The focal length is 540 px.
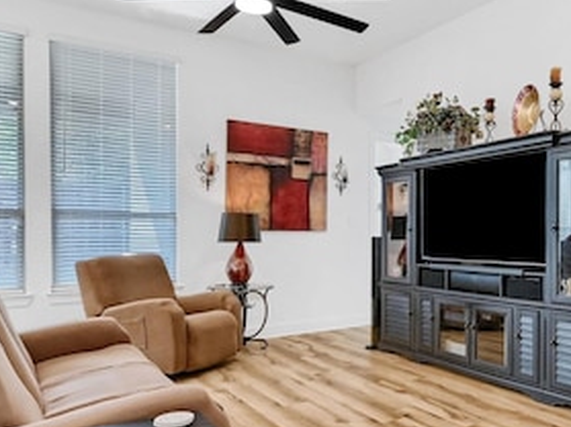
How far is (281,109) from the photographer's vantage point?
611 centimetres

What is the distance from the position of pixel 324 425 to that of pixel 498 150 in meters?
2.16

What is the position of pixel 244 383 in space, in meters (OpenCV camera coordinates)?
(-0.26, 1.25, 4.15)

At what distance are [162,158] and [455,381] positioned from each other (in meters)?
3.45

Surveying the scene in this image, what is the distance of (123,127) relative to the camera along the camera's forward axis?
18.2ft

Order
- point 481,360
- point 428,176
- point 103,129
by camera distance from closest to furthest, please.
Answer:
point 481,360 → point 428,176 → point 103,129

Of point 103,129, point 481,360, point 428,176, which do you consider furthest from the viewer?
point 103,129

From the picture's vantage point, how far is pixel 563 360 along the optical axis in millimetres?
3036

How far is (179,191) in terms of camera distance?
5.69m

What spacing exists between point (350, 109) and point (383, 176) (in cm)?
171

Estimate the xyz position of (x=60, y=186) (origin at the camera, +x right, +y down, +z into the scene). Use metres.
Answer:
(-1.80, -0.21, 5.34)

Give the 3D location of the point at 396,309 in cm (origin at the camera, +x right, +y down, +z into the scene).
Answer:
(99, 86, 471)

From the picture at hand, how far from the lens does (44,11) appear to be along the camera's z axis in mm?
5316

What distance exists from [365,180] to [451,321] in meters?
2.67

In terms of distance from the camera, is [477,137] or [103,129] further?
[103,129]

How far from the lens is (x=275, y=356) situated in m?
4.97

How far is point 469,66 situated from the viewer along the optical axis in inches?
182

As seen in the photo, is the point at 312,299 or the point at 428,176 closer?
the point at 428,176

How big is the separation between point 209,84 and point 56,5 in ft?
4.37

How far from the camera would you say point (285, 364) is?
463 cm

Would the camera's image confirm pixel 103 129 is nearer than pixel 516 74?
No

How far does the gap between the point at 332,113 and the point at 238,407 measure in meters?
3.72

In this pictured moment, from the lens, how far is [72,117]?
5.38m
